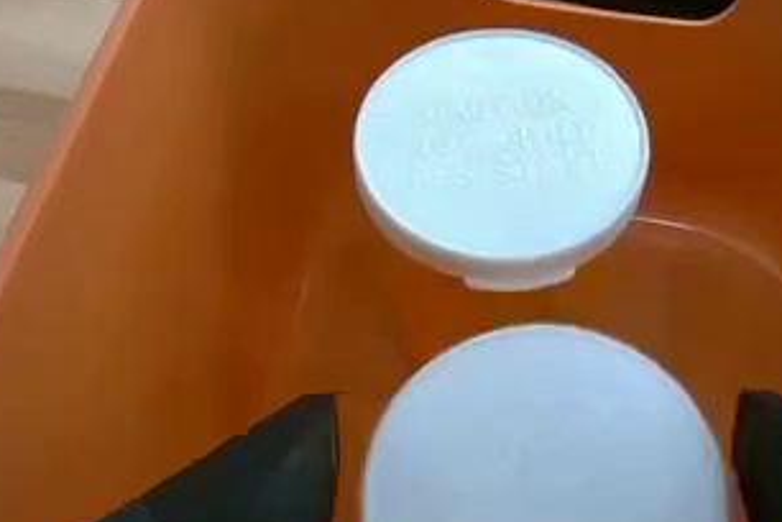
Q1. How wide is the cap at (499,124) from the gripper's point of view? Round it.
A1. 5 centimetres.

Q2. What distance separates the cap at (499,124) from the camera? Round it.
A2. 15 centimetres.

